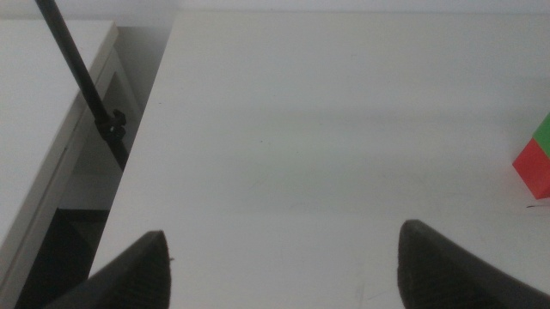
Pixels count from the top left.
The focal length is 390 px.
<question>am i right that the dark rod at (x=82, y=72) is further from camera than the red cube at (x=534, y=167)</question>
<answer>Yes.</answer>
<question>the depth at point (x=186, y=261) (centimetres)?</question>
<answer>About 38.9 centimetres.</answer>
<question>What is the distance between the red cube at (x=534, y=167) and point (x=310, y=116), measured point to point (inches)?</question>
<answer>About 10.1 inches.</answer>
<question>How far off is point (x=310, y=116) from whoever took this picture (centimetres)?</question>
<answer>About 50.9 centimetres.</answer>
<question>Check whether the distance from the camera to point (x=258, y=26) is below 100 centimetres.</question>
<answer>Yes.</answer>
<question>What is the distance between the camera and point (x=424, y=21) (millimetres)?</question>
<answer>About 633 millimetres.</answer>
